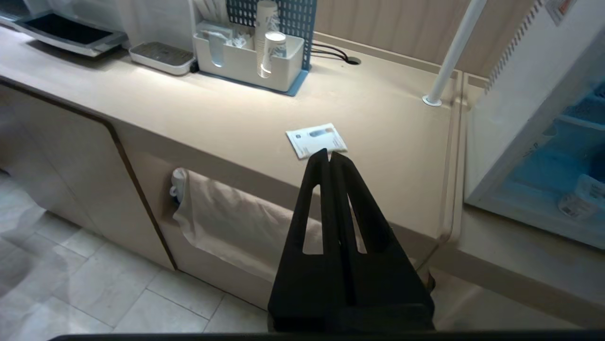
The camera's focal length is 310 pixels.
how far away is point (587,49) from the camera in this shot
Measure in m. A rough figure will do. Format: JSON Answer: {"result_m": 0.39}
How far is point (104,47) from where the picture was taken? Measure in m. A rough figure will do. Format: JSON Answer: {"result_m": 0.88}
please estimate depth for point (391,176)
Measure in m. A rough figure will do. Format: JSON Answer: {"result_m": 0.69}
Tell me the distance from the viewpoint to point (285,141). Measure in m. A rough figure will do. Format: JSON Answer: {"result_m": 0.73}
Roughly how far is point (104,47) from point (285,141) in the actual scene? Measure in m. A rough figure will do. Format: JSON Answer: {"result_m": 0.62}
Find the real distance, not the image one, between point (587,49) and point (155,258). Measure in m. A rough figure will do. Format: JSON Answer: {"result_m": 1.50}
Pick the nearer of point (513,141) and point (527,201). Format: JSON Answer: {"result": "point (513,141)"}
